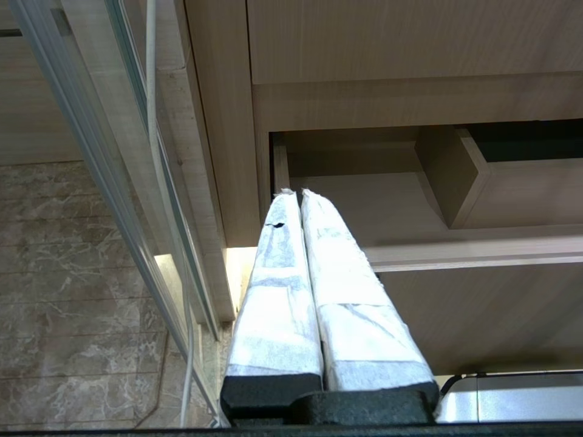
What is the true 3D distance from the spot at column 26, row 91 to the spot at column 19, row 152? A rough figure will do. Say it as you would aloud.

Eight inches

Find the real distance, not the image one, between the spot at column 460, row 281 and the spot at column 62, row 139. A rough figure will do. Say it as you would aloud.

Forty inches

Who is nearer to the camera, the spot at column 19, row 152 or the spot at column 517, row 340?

The spot at column 517, row 340

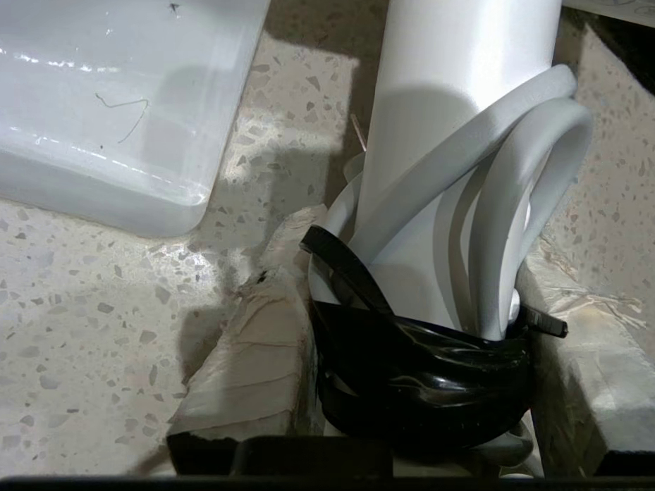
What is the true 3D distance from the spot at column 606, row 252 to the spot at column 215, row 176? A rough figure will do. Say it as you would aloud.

Six inches

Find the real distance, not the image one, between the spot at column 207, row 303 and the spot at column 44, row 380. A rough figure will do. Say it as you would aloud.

Two inches

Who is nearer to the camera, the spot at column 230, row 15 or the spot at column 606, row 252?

The spot at column 230, row 15

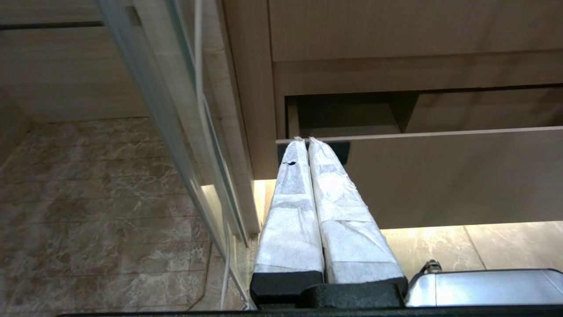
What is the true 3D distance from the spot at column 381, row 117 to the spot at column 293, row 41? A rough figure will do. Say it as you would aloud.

Fifteen inches

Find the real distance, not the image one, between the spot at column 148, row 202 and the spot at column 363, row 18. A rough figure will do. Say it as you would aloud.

Twenty-nine inches

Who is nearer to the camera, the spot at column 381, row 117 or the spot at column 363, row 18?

The spot at column 363, row 18

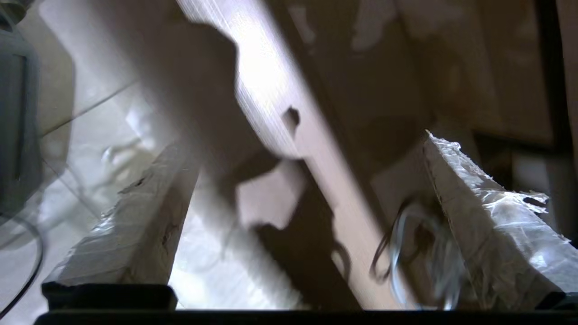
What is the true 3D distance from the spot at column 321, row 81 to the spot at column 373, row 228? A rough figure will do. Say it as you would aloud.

Seven inches

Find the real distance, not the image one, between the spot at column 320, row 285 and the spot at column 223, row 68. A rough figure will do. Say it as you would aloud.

Ten inches

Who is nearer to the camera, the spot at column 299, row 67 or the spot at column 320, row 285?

The spot at column 299, row 67

